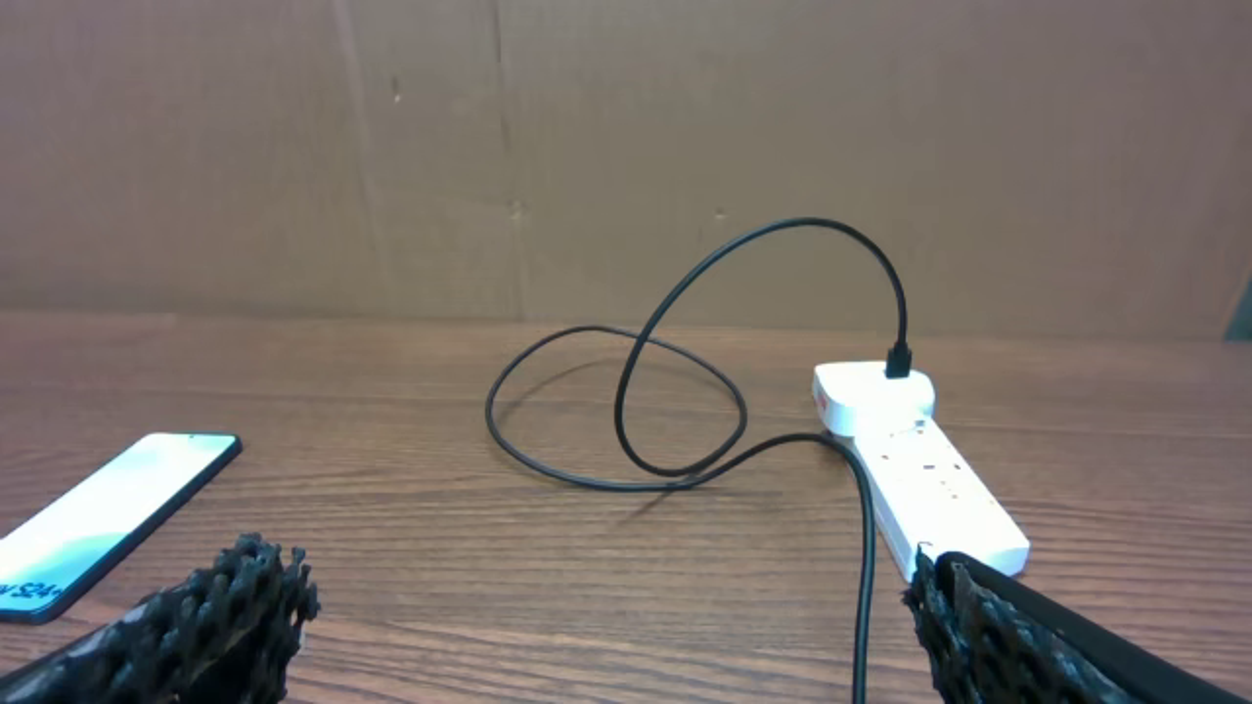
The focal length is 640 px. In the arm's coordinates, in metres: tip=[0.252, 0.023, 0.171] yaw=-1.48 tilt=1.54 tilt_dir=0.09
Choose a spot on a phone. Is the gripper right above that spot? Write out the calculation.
Phone: pixel (67, 546)
Where the gripper would land: below the image
Error right in the image ≈ -0.315 m
Error up in the image ≈ 0.195 m
Image right, in the arm's axes = (cos(yaw), sin(yaw)) = (cos(-1.48), sin(-1.48)) = (0.091, -0.996)
Image up, in the arm's axes = (-sin(yaw), cos(yaw)) = (0.996, 0.091)
Move = error right × image right + error up × image up = -0.315 × (0.091, -0.996) + 0.195 × (0.996, 0.091) = (0.166, 0.331) m
Goal = tip + move = (0.252, 0.023) + (0.166, 0.331) = (0.418, 0.354) m
Distance to move = √(0.166² + 0.331²) = 0.370 m
Lined up (within 0.02 m)? 0.370 ≥ 0.02, so no
